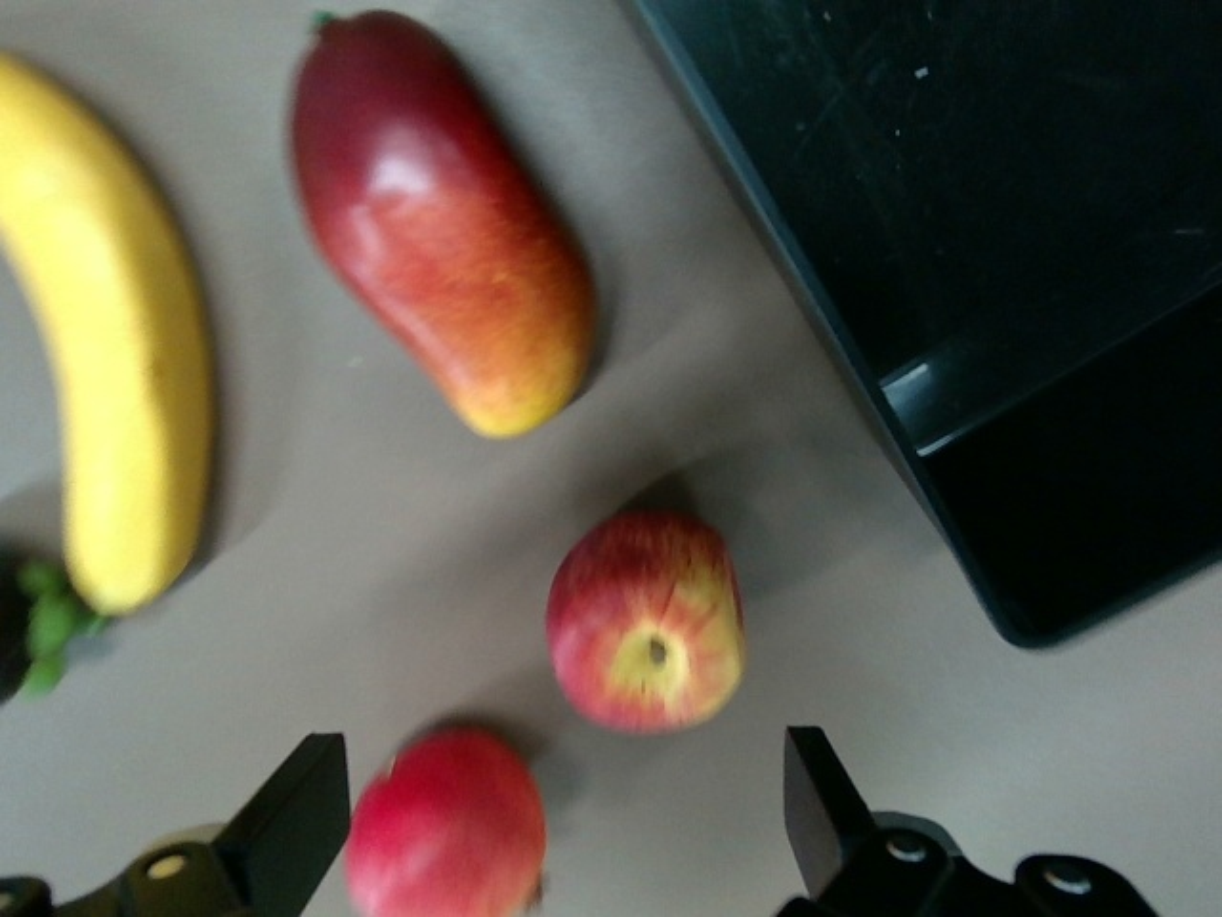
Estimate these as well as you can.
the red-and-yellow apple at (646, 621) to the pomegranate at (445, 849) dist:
12.0cm
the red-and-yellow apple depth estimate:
23.1cm
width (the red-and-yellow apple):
6.3cm
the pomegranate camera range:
26.6cm
